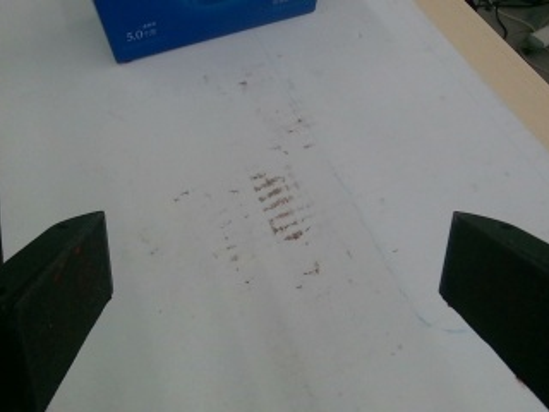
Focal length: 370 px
Q1. What depth does the camera see the blue box seen at column 205, row 26 at?
A1. About 40.8 cm.

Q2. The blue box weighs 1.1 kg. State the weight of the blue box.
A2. The blue box weighs 1.1 kg.

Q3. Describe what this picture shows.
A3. Two dark gripper fingers reach in over a white surface with brown smudges, with part of a blue box at the top and some cables in the upper right corner.

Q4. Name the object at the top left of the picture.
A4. A blue box

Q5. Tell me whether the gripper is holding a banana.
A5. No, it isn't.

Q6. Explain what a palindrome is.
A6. A palindrome is a word or phrase that reads the same forwards and backwards.

